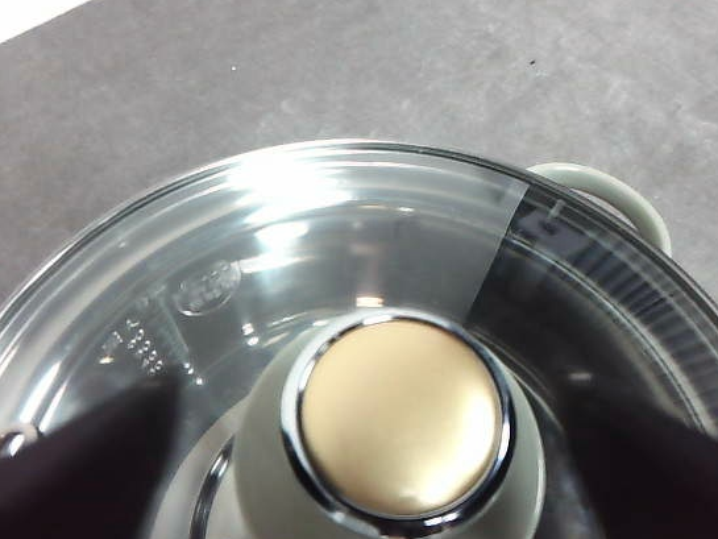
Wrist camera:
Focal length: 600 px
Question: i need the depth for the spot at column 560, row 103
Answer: Roughly 17.1 in from the viewpoint.

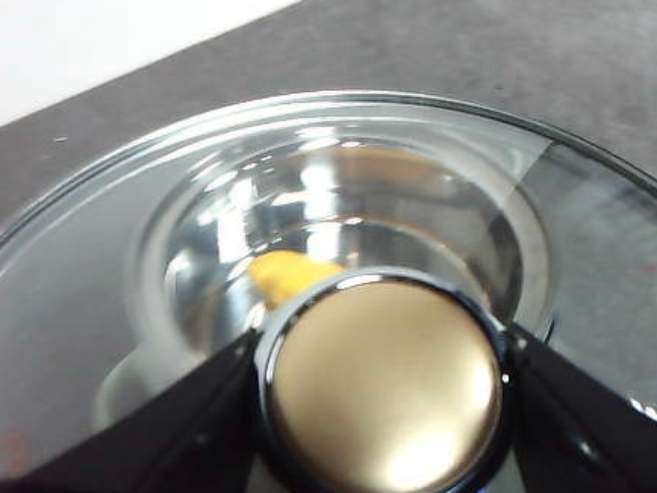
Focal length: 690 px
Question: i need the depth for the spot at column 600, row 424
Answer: Roughly 3.5 in from the viewpoint.

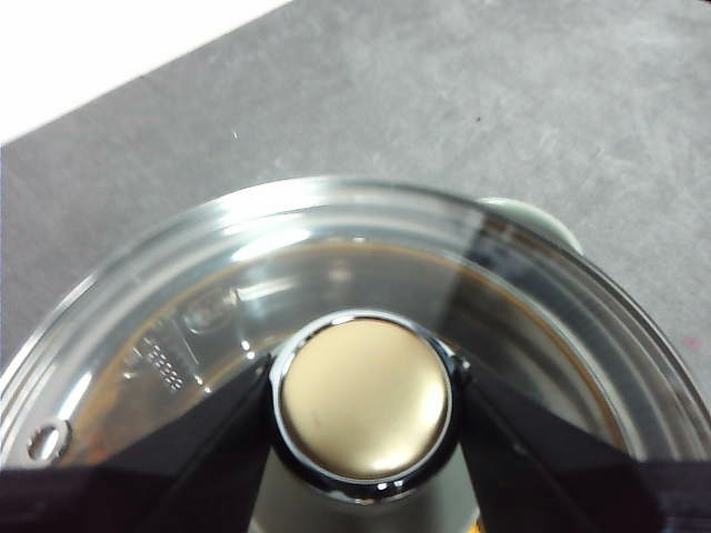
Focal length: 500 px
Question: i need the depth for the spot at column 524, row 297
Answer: Roughly 7.7 in from the viewpoint.

